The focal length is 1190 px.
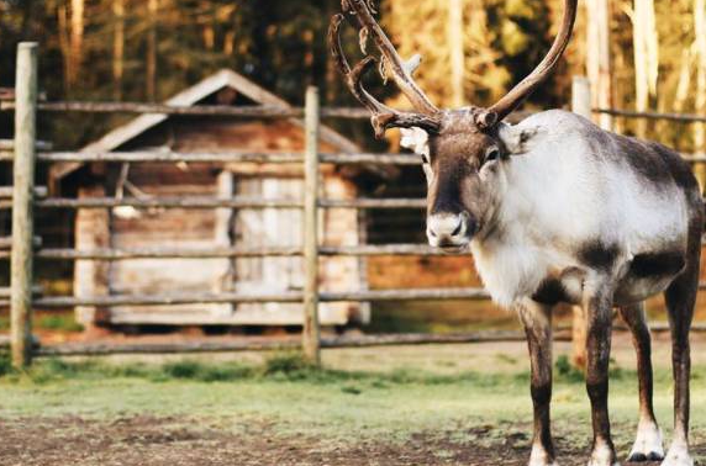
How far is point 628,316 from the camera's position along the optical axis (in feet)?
19.2

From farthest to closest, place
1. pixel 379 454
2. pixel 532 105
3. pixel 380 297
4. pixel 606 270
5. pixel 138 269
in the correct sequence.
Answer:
pixel 532 105, pixel 138 269, pixel 380 297, pixel 379 454, pixel 606 270

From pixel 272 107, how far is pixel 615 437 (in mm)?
5372

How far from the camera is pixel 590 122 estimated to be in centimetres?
562

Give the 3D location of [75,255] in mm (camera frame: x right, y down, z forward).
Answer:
(-2309, 188, 10057)

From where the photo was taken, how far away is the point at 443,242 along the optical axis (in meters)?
4.68

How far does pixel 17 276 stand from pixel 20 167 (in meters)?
0.89

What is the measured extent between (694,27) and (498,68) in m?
6.65

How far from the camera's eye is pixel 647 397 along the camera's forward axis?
18.9ft

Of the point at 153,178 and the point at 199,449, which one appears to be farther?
the point at 153,178

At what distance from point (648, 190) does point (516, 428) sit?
204 cm

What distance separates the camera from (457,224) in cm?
467

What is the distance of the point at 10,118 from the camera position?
28.5m

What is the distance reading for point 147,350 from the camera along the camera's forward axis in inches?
388

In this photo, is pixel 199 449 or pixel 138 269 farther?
pixel 138 269

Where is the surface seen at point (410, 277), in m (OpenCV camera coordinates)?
(1.30, 1.02, 27.01)

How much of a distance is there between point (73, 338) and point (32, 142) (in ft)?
23.6

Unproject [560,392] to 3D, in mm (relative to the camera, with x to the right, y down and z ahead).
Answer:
(1496, 1149, 8556)

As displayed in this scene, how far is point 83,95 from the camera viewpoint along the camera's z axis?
2800cm

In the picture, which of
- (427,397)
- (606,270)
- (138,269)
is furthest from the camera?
(138,269)

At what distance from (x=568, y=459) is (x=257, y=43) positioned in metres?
25.8

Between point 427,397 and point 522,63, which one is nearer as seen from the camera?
point 427,397

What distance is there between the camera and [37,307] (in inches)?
387
